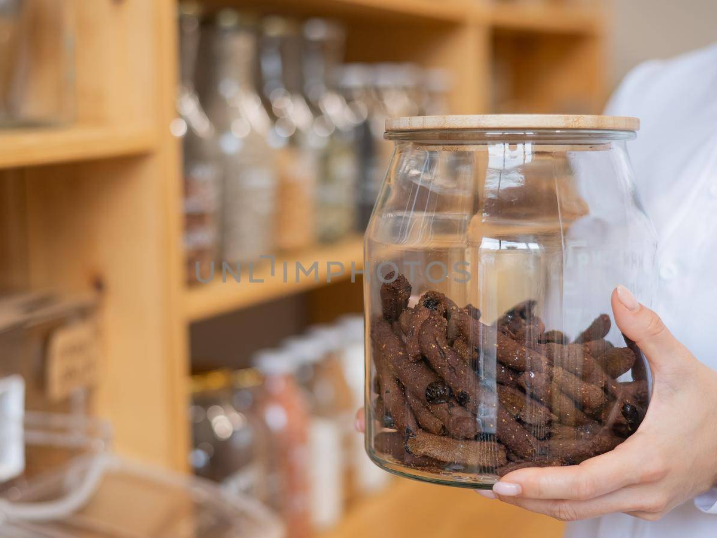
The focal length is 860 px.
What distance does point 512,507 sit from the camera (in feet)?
4.91

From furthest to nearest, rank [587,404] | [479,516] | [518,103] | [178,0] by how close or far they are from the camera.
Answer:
[518,103] > [479,516] > [178,0] > [587,404]

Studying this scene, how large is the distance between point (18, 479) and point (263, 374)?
383 mm

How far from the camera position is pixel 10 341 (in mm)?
789

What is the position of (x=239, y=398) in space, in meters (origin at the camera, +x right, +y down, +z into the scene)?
(-0.16, 0.17, 1.13)

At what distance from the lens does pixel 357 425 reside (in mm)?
616

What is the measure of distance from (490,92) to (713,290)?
1.41m

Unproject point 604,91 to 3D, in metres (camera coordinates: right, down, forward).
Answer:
(0.61, -0.44, 2.15)

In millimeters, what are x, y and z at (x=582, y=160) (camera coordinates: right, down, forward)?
(139, -67, 540)

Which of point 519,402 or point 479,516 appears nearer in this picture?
point 519,402

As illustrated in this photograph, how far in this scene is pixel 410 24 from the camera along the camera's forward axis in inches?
57.9

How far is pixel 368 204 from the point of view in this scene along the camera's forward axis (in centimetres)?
136

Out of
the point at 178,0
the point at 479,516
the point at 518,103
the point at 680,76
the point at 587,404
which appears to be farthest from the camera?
the point at 518,103

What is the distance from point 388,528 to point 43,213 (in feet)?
2.36

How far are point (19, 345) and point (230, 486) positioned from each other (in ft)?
1.20

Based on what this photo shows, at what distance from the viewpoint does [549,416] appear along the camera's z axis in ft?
1.62

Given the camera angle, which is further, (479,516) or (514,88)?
(514,88)

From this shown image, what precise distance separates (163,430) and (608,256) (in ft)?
1.75

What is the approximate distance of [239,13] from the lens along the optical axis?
114 centimetres

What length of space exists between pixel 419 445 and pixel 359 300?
1071 mm

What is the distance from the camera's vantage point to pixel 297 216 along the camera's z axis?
3.87 ft

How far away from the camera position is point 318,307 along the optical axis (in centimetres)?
163

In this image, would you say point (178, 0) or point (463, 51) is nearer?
point (178, 0)
